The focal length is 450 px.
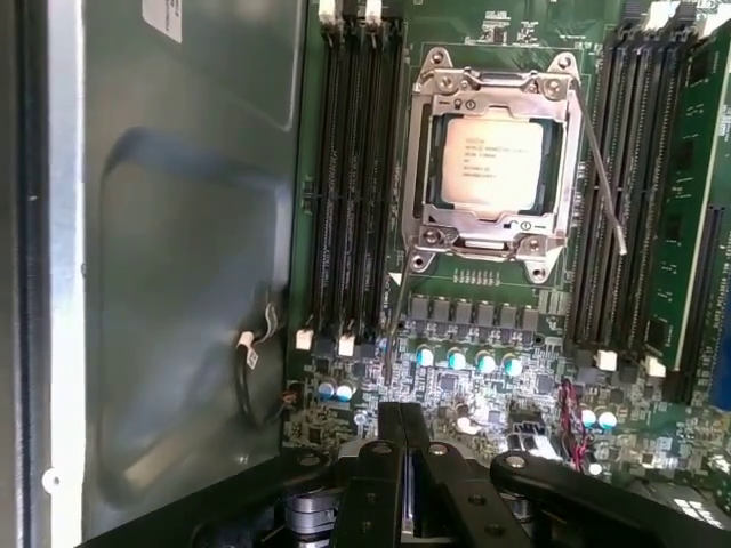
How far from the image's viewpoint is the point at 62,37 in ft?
0.23

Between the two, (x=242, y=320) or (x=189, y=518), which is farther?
(x=242, y=320)

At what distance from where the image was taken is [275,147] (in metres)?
0.20

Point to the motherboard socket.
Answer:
(499, 83)

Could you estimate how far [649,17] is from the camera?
0.18 meters

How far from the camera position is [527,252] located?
0.21m

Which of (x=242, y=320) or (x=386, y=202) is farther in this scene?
(x=386, y=202)

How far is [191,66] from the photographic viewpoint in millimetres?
124

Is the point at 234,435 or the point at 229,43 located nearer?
the point at 229,43

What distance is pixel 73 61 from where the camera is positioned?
0.235ft

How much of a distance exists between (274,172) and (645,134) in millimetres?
163

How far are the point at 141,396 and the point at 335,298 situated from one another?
0.11m

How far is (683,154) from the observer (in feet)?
0.60

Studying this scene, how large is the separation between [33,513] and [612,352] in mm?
203

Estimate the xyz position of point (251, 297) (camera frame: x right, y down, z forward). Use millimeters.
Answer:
(-50, 8, 195)

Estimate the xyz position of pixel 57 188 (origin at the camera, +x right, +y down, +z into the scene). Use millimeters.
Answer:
(-51, -15, 74)

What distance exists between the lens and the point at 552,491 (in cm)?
9.4

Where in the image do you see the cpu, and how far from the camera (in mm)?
(493, 160), 200 mm

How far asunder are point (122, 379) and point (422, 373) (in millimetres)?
143
